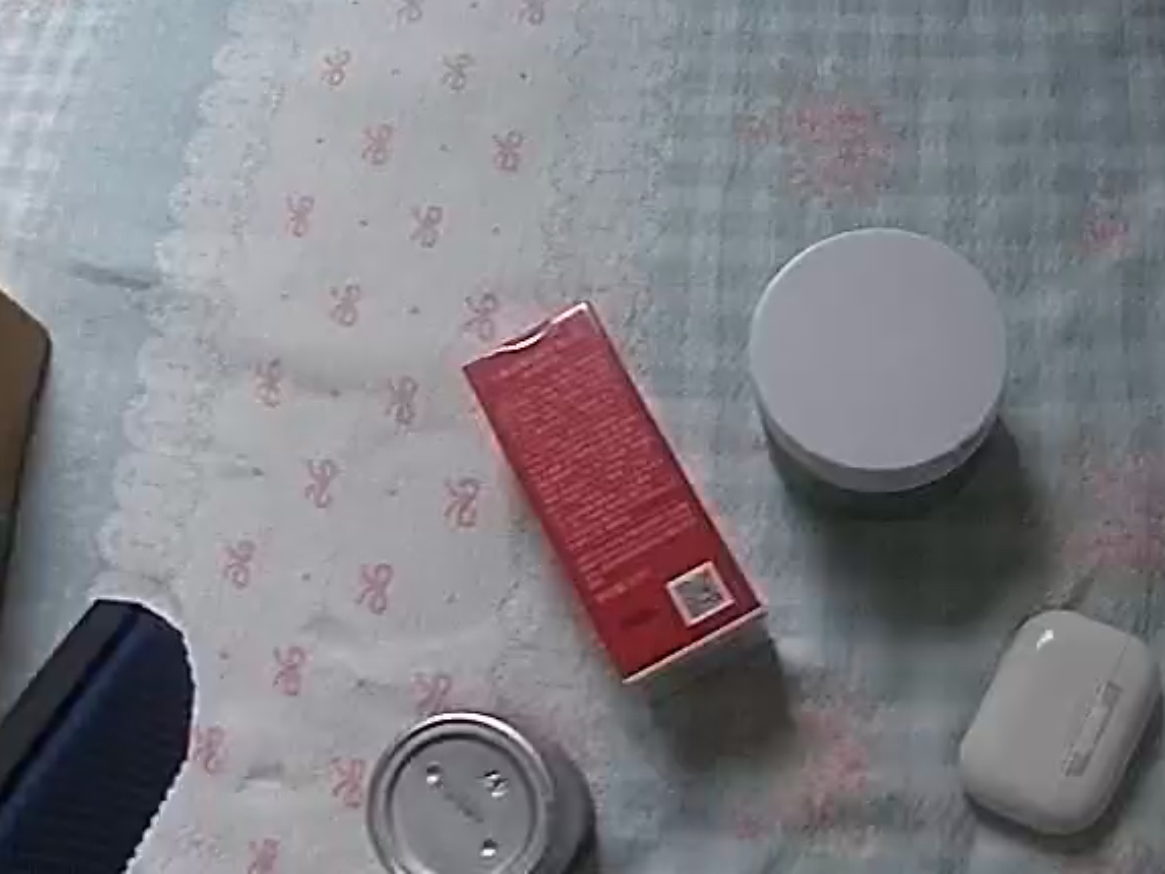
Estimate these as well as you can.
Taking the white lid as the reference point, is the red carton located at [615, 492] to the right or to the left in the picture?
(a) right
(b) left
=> b
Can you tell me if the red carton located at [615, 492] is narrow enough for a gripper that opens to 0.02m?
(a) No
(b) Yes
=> a
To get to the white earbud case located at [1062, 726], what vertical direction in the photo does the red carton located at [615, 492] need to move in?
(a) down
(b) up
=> a
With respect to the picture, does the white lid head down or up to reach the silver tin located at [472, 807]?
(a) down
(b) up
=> a
